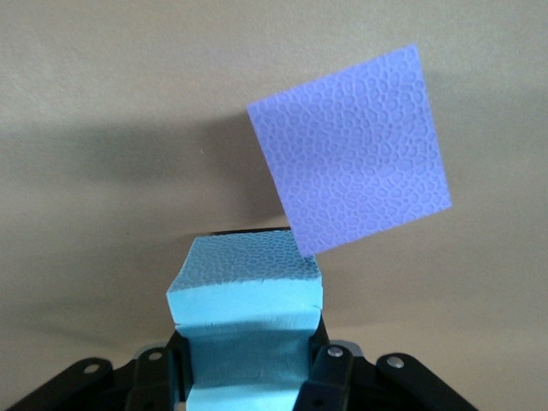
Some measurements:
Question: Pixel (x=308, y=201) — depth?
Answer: Around 4.5 in.

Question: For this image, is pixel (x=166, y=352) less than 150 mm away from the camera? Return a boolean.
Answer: True

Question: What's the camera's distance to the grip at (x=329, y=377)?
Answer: Depth: 4.0 in.

